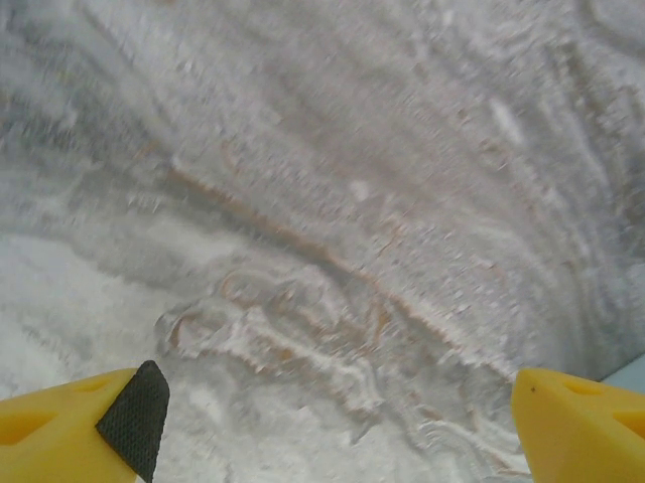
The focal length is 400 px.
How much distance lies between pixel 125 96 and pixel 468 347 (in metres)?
0.200

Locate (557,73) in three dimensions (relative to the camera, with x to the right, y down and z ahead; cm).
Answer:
(15.6, -11.4, 26.5)

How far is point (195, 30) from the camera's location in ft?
0.570

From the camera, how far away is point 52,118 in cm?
14.9

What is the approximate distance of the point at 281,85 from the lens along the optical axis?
18.6cm

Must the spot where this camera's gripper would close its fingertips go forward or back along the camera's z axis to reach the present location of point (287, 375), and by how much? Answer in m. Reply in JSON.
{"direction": "forward", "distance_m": 0.076}

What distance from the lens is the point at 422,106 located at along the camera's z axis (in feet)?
0.711

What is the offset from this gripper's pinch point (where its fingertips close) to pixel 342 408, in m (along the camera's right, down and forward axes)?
(0.005, 0.039, 0.084)

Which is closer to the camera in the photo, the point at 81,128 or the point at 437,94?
the point at 81,128

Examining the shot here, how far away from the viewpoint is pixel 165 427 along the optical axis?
149mm

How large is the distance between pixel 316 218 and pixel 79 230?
0.096m

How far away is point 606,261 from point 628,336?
51 mm

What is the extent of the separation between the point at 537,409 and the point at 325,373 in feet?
0.348

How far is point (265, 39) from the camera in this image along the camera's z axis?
0.186 m

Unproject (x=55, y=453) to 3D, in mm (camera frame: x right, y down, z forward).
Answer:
(-43, 34, 62)

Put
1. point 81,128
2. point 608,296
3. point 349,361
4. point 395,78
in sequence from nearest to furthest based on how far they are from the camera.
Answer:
1. point 81,128
2. point 349,361
3. point 395,78
4. point 608,296

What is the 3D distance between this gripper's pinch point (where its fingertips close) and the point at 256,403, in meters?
0.083

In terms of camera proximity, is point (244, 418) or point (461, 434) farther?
point (461, 434)

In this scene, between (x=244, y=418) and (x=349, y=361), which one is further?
(x=349, y=361)

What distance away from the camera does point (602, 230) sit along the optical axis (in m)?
0.261

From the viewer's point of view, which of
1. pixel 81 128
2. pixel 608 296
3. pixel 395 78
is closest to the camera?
pixel 81 128

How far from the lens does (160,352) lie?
0.152 metres

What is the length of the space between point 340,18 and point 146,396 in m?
0.196

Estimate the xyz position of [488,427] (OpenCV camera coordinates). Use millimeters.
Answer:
(84, 97, 205)

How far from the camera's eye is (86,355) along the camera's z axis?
0.467 feet

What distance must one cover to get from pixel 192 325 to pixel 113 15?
13.2cm

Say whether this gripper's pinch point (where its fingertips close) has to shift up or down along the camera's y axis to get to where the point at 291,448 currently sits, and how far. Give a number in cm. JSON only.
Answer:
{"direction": "down", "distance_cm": 5.2}
